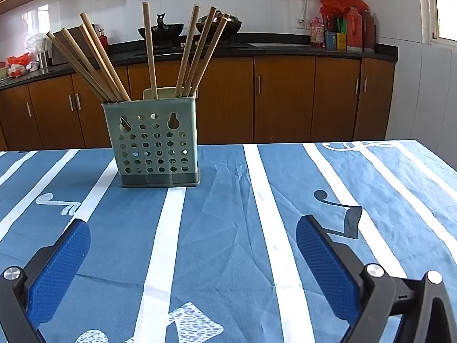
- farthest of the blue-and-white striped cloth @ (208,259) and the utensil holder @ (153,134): the utensil holder
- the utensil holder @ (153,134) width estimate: 130 millimetres
